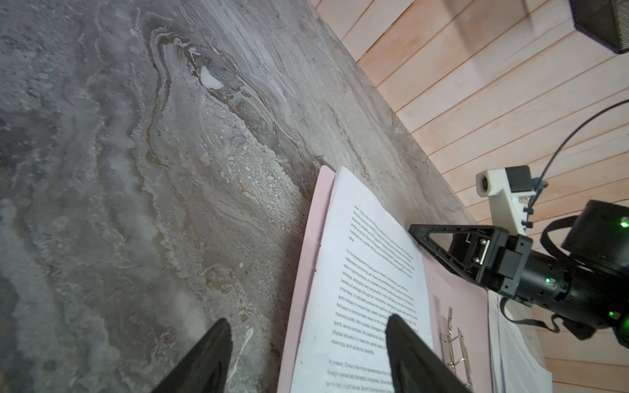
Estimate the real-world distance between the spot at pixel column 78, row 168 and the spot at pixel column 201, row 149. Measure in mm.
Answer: Just about 69 mm.
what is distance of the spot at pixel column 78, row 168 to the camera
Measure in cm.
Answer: It's about 12.2 cm away.
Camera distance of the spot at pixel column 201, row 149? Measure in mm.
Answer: It's 171 mm away.
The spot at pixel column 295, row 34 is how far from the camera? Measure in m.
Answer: Its depth is about 0.314 m.
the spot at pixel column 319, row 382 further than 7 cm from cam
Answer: Yep.
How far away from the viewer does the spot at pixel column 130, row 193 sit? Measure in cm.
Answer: Roughly 13.4 cm.
